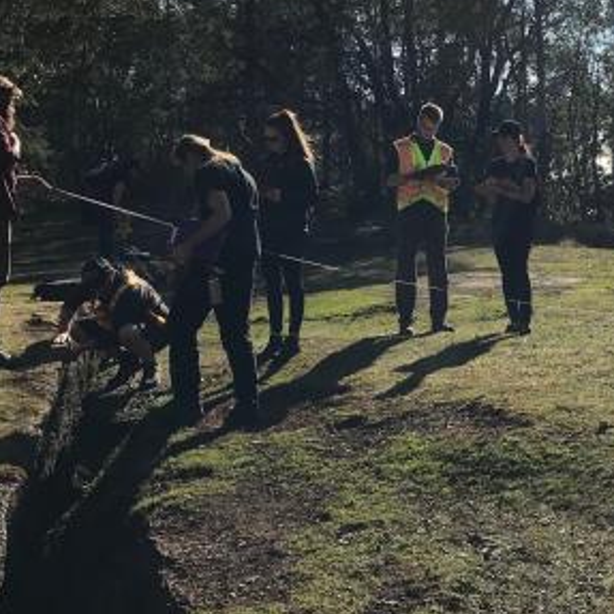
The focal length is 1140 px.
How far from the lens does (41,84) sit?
28050 mm

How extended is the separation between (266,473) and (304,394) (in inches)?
68.9

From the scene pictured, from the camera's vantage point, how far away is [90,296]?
9.21 m

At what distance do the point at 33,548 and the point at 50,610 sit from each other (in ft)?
1.96

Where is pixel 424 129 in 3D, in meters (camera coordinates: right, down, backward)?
(1.09, -1.64, -10.43)

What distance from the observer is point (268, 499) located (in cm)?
659

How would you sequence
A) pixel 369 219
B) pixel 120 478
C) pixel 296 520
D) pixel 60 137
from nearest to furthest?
1. pixel 296 520
2. pixel 120 478
3. pixel 369 219
4. pixel 60 137

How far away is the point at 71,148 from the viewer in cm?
4252

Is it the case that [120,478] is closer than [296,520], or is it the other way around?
[296,520]

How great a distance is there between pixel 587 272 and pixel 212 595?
534 inches

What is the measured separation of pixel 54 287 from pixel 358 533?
451 centimetres

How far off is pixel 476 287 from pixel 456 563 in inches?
435

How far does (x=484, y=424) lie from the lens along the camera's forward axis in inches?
288

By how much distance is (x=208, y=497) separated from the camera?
6720mm

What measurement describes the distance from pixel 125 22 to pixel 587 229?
53.9ft

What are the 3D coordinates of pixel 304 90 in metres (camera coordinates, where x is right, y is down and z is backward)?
(-0.07, -7.66, -39.89)

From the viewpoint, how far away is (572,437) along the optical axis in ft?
22.5

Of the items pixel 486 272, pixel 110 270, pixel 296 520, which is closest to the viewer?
pixel 296 520

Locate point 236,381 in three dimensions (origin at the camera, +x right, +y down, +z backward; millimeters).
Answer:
(-499, 519, -8098)

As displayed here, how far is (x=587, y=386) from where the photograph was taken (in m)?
8.10

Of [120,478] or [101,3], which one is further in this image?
[101,3]

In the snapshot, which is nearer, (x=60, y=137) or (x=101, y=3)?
(x=101, y=3)

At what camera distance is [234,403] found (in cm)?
853
